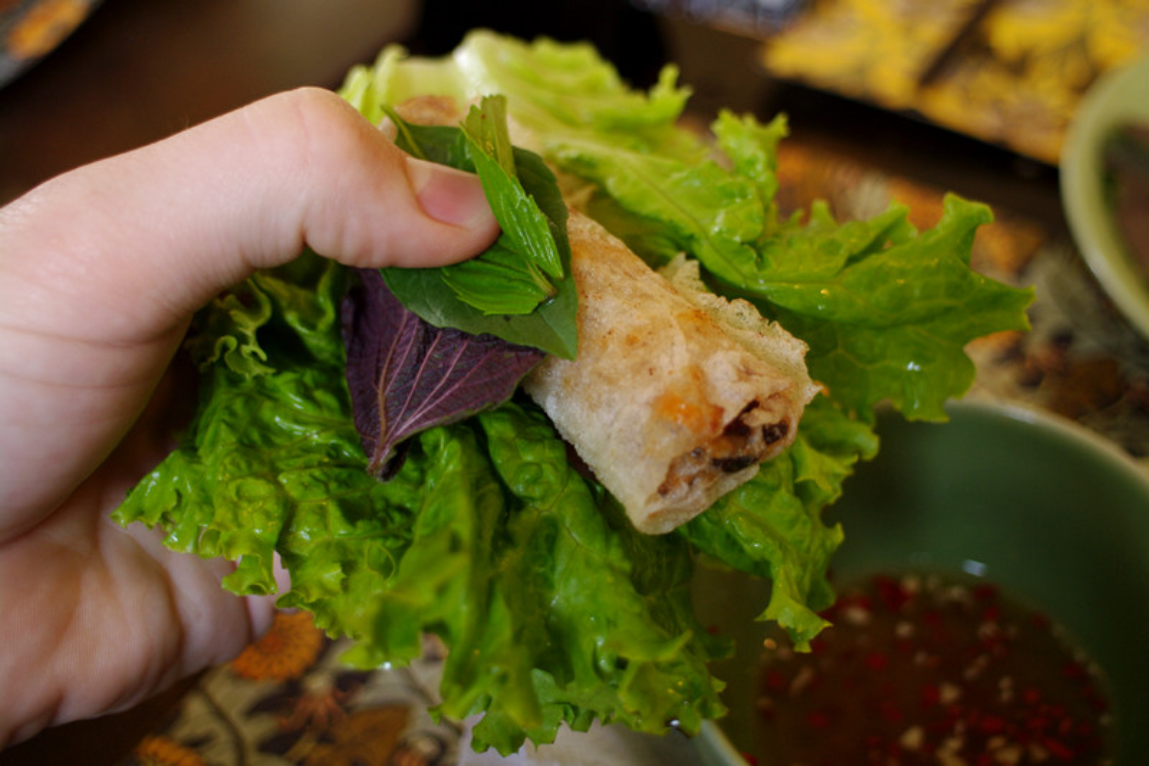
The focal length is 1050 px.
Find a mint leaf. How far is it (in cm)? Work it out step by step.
Position in the image: (519, 252)
Edge pixels: (473, 108), (522, 344)
Apparent size = √((522 - 473)² + (344 - 108)²) = 241 px
Actual size ≈ 3.4 cm
Distance = focal length × actual size / apparent size = 1050 × 3.4 / 241 = 14.8 cm
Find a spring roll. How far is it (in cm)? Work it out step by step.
Position in the image: (662, 372)
Edge pixels: (434, 97), (744, 480)
Apparent size = √((744 - 434)² + (480 - 97)²) = 493 px
Actual size ≈ 6.9 cm
Distance = focal length × actual size / apparent size = 1050 × 6.9 / 493 = 14.7 cm
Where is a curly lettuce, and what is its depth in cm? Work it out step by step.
Position in the image: (512, 470)
Edge pixels: (231, 578), (985, 219)
Apparent size = √((985 - 231)² + (578 - 219)²) = 835 px
Actual size ≈ 13.0 cm
Distance = focal length × actual size / apparent size = 1050 × 13.0 / 835 = 16.3 cm
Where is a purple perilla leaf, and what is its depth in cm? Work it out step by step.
Position in the image: (417, 371)
Edge pixels: (348, 360), (514, 388)
Apparent size = √((514 - 348)² + (388 - 360)²) = 168 px
Actual size ≈ 2.5 cm
Distance = focal length × actual size / apparent size = 1050 × 2.5 / 168 = 15.6 cm
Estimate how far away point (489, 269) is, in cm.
15.0
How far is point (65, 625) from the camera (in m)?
0.176
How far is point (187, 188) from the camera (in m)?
0.141
